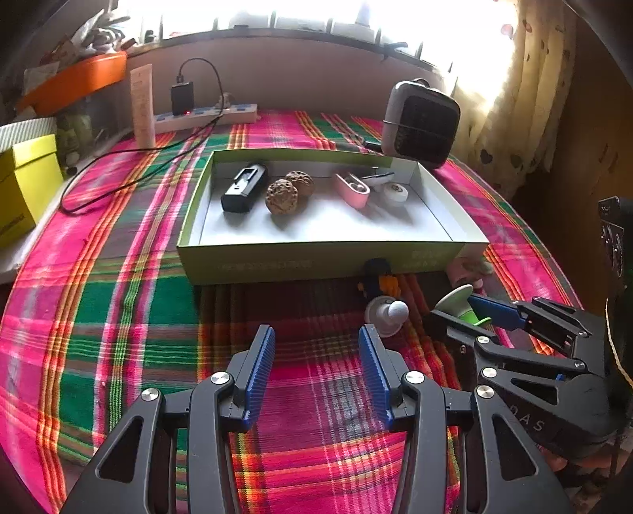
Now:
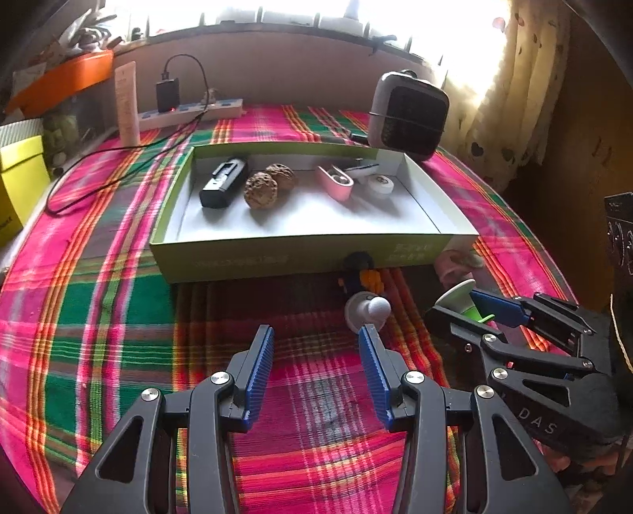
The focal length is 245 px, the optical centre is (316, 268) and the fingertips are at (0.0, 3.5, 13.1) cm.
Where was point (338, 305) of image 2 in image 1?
[357, 309]
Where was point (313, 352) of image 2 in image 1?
[334, 352]
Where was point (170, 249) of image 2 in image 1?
[195, 252]
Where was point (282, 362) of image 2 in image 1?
[305, 362]
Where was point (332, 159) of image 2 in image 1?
[349, 167]
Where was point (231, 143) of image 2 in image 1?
[249, 149]
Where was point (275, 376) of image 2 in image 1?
[299, 375]
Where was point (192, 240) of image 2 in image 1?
[215, 244]
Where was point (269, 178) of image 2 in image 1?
[290, 184]
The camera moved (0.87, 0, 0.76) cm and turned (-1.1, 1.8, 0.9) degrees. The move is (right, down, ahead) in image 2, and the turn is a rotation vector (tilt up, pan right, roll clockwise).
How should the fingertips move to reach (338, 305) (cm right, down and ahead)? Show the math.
Match in image 1: (357, 309)
Lens distortion: small
With the camera's turn undone = (357, 309) rotated by (1.1, -1.8, -0.9) degrees = (350, 303)
Parallax in x = 350 - 338 = 12 px
Pixels from centre = 350 - 316 = 34 px
Depth = (focal length × move right - pixels from centre × move ahead) / parallax = (245 × 0.87 - 34 × 0.76) / 12 = (213.15 - 25.84) / 12 = 187.31 / 12 = 15.6 cm
Right of the camera = (x - centre x) × depth / focal length = (338 - 316) × 15.6 / 245 = 1.4 cm
Down from the camera = (y - centre y) × depth / focal length = (305 - 268) × 15.6 / 245 = 2.4 cm
Offset = (right, down, depth) - fingertips = (1.4, 2.4, 15.6) - (0.0, 3.5, 13.1) = (1.4, -1.1, 2.5) cm
Between the fingers? no
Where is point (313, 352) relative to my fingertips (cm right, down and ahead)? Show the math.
Match in image 1: (334, 352)
Lens distortion: too large to triangulate
Estimated depth ≈ 13.0 cm
Right of the camera = (x - centre x) × depth / focal length = (313 - 316) × 13.0 / 245 = -0.2 cm
Down from the camera = (y - centre y) × depth / focal length = (352 - 268) × 13.0 / 245 = 4.5 cm
Offset = (right, down, depth) - fingertips = (-0.2, 4.5, 13.0) - (0.0, 3.5, 13.1) = (-0.2, 1.0, -0.1) cm
Between the fingers? maybe
